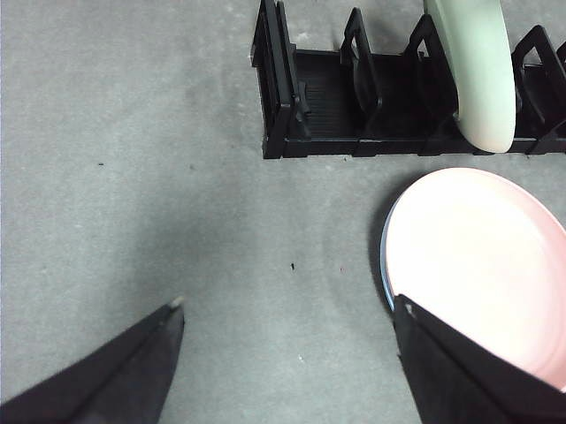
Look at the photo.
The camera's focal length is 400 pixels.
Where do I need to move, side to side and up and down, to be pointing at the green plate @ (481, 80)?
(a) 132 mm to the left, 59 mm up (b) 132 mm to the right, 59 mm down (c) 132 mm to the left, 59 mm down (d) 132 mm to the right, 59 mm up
d
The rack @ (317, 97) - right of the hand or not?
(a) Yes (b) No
a
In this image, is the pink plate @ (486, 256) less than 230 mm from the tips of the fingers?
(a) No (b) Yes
a
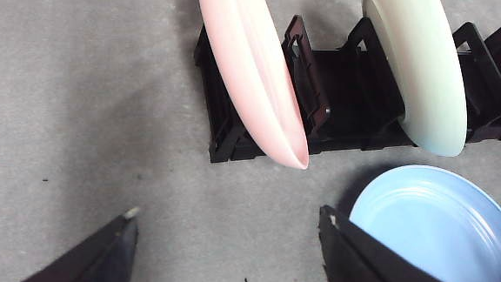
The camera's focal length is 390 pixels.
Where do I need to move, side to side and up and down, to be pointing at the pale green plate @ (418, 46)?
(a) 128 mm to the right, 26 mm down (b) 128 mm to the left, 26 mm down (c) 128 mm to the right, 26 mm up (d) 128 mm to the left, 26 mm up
c
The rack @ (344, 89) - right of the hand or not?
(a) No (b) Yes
b
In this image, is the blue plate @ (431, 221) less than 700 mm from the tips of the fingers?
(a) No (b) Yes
b
